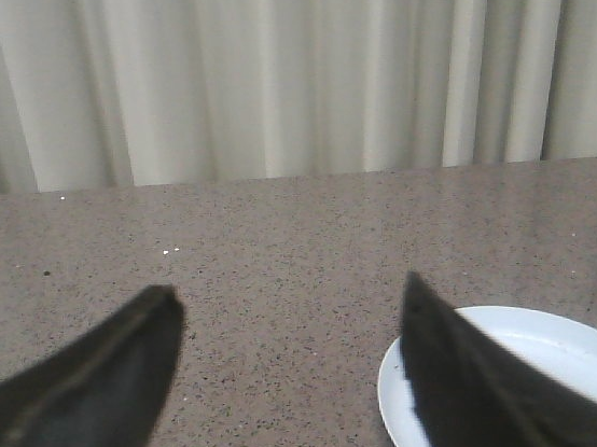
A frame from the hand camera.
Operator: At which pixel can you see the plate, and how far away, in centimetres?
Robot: (551,351), 39 cm
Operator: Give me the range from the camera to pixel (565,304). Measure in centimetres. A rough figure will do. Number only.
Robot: 45
